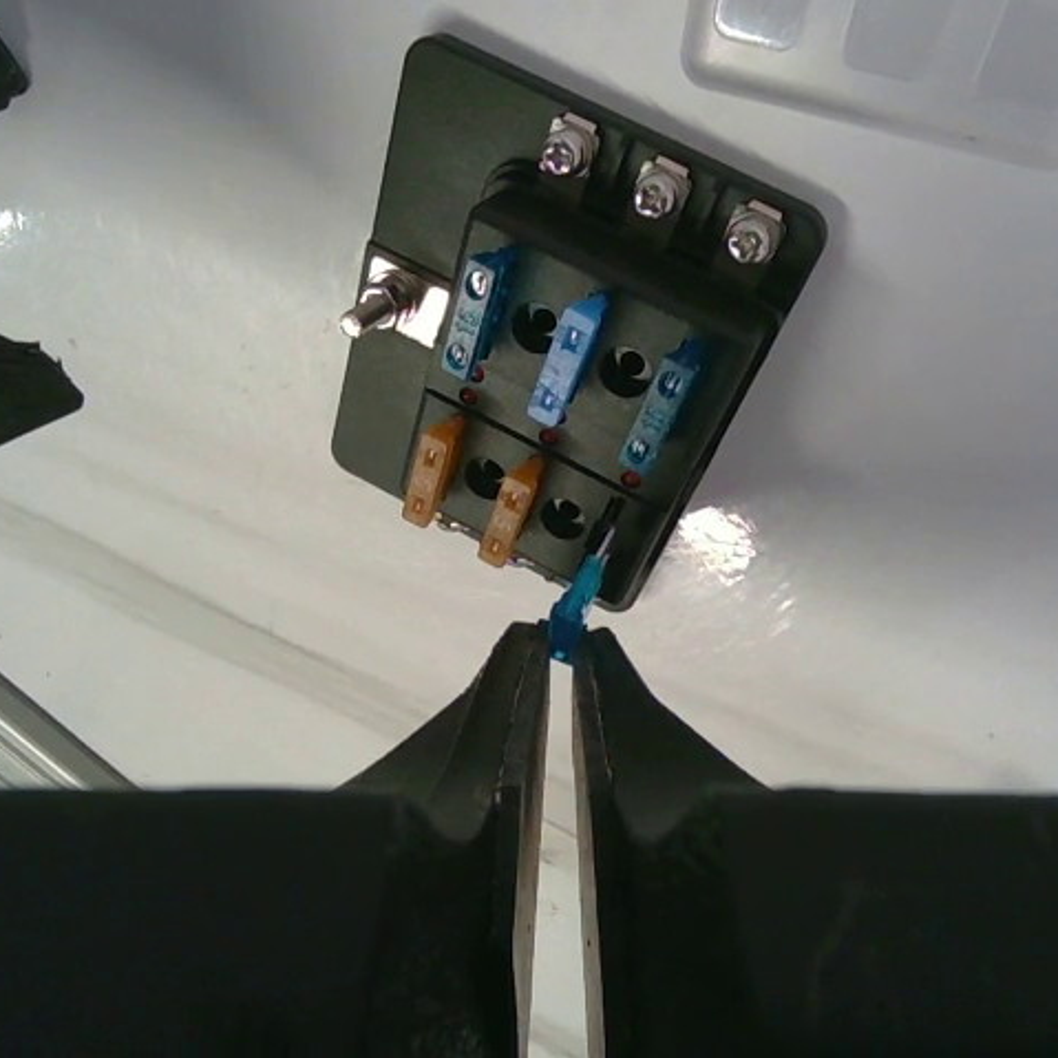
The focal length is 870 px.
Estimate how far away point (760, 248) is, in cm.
12.5
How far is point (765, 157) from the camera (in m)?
0.124
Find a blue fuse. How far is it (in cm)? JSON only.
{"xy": [570, 599], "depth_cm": 14.0}
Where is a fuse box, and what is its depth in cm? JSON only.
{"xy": [575, 332], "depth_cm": 12.4}
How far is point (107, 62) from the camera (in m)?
0.158
